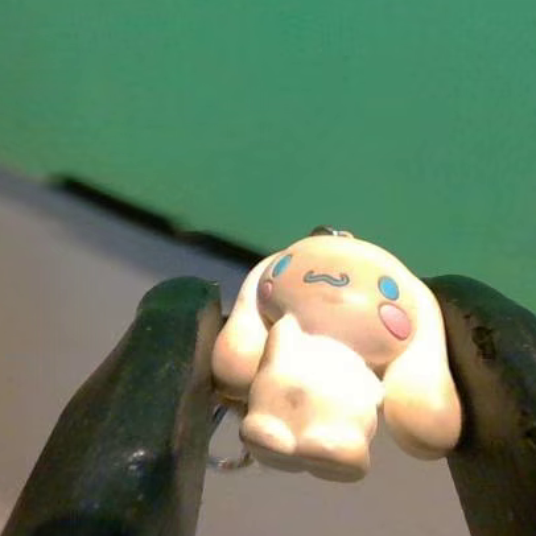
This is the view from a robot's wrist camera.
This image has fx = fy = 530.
Not the length, the width: how wide is the cream plush-dog keychain at (330, 337)?
Answer: 37 mm
For this image, determine the depth of the cream plush-dog keychain at (330, 337).
Answer: 78 mm
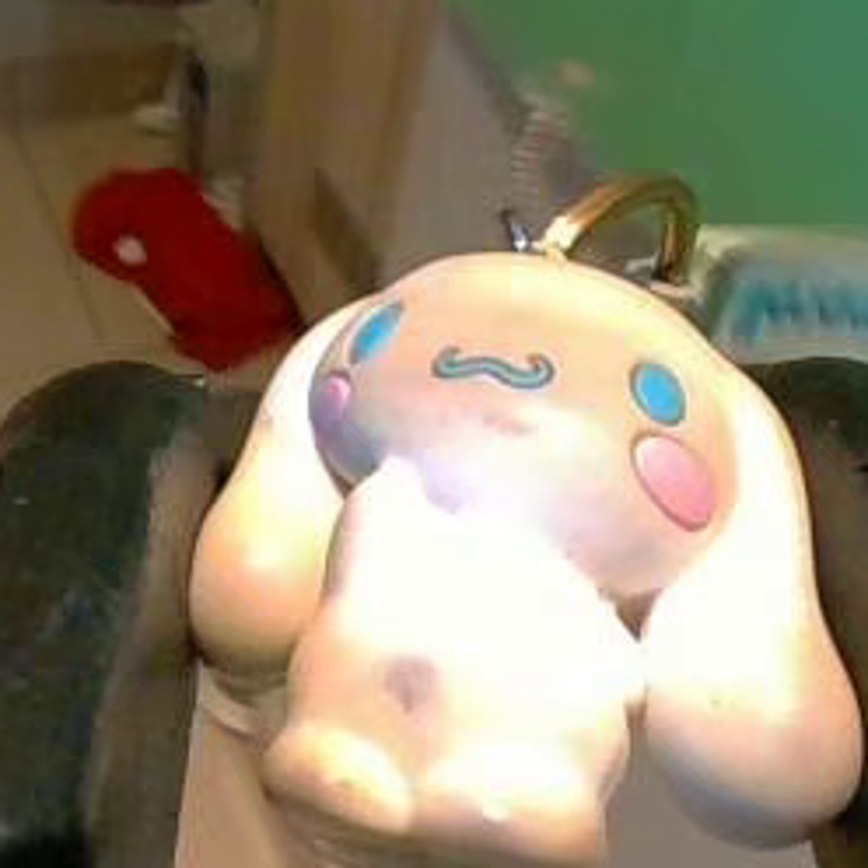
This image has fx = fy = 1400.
Not the length, the width: how wide is the white plush bunny keychain at (505, 526)?
Answer: 34 mm
For this image, determine the depth of the white plush bunny keychain at (505, 526).
Answer: 76 mm
